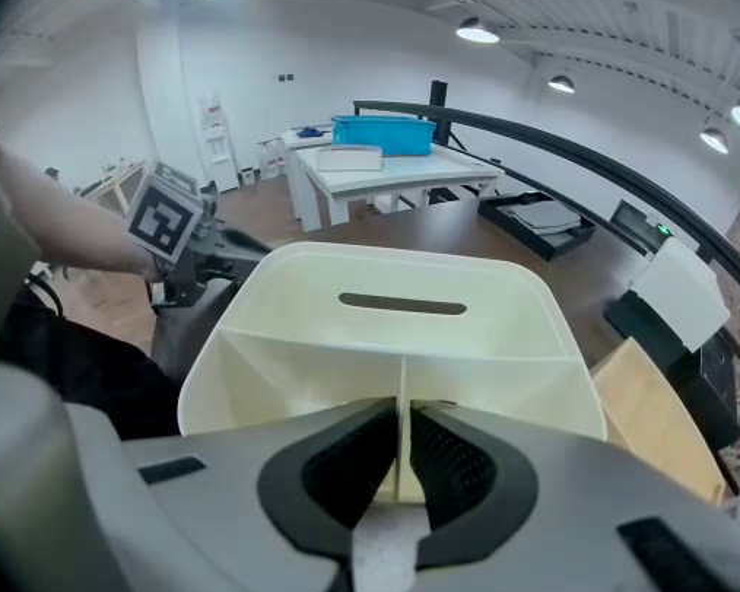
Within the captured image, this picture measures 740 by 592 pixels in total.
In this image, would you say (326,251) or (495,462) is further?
(326,251)

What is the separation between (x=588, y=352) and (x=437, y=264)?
25.9cm

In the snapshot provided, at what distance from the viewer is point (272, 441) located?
63 millimetres

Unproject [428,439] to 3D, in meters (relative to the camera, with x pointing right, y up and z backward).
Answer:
(0.023, -0.061, -0.081)

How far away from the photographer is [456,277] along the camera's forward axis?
171 millimetres

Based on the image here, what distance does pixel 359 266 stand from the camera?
18.1 cm

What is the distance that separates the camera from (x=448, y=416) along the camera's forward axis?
0.252 feet

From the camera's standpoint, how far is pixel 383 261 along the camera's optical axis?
0.175m

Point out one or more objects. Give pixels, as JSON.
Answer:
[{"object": "cream box", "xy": [402, 309]}]

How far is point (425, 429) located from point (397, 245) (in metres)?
0.329

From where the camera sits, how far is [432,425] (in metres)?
0.077

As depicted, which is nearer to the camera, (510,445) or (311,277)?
(510,445)

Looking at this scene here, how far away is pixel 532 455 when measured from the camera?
45 millimetres

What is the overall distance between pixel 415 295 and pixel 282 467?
6.15 inches

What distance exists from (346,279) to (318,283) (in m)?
0.027

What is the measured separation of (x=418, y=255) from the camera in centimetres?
17.2

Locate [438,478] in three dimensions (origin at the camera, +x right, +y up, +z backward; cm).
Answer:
(2.6, -7.8, -7.5)
